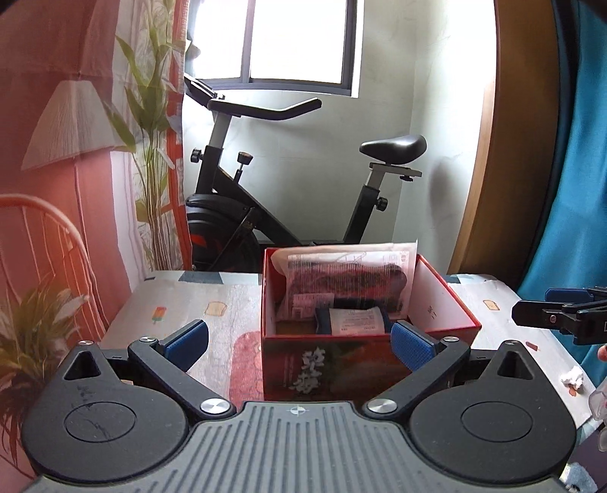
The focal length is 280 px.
Query: Depth of the point at (326, 149) from the viewer (centimeters)? Roughly is fine. Just the number.
Result: 118
Query: Depth reading at the point at (186, 159) (centimeters)? Roughly is fine. Just the number.
Result: 113
Query: I need to know: is the point at (338, 242) over 49 cm from the camera?
Result: Yes
Query: Can you tell how far the point at (395, 239) is from the camera (centimeters)? Roughly is fine. Just the number.
Result: 135
Query: What depth does the camera see the point at (268, 297) at (centimeters)? Roughly is fine. Just the number.
Result: 41
